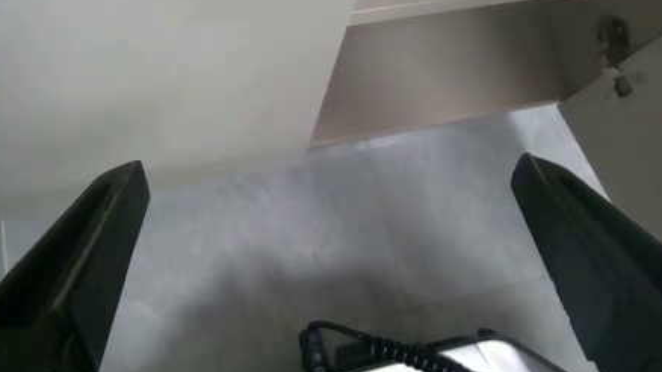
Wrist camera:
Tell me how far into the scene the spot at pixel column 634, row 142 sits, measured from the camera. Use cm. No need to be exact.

64 centimetres

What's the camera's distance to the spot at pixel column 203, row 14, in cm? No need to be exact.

26 centimetres

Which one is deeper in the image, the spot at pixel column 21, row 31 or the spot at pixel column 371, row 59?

The spot at pixel column 371, row 59

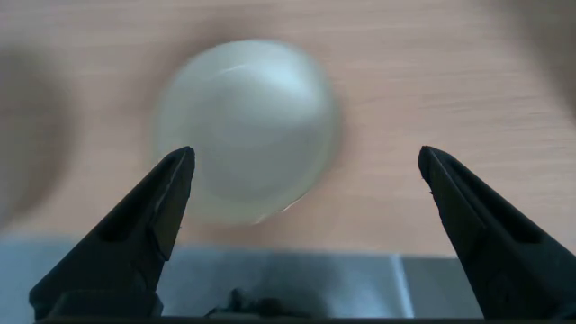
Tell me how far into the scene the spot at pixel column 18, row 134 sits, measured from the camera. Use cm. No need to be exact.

25 centimetres

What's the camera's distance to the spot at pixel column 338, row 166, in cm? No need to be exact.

20 centimetres

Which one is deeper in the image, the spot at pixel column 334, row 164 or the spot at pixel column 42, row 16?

The spot at pixel column 42, row 16

